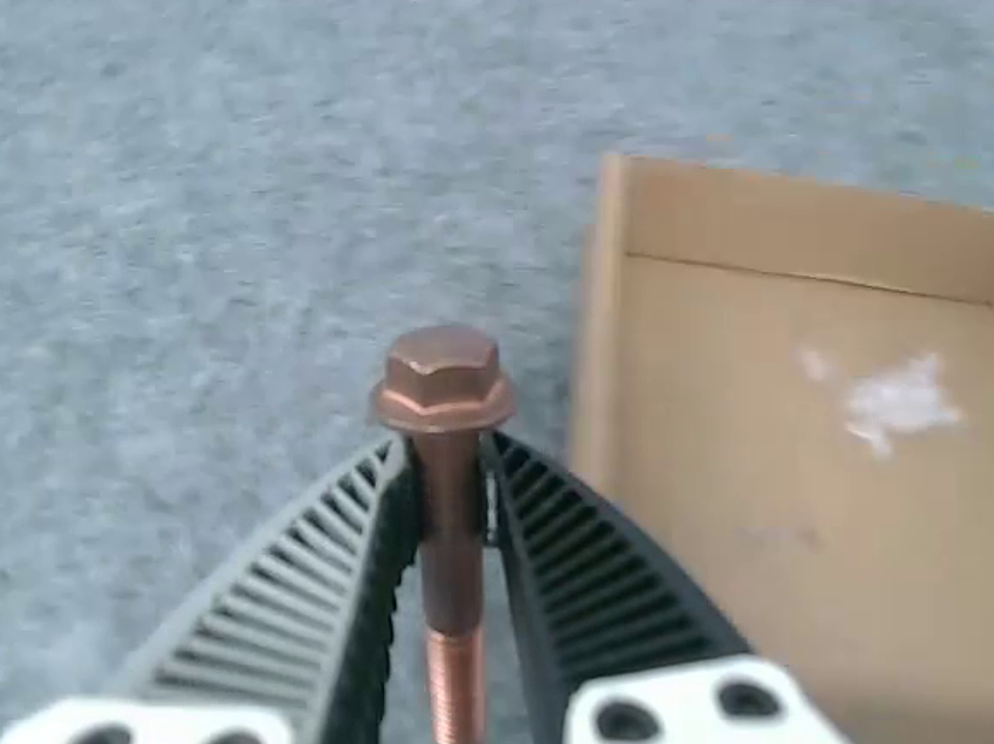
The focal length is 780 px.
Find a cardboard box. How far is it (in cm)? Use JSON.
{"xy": [820, 378], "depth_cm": 23.4}
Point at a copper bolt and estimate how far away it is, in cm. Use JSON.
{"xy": [447, 391], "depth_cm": 10.1}
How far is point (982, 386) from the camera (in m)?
0.24
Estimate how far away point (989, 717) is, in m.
0.19
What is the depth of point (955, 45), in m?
0.34
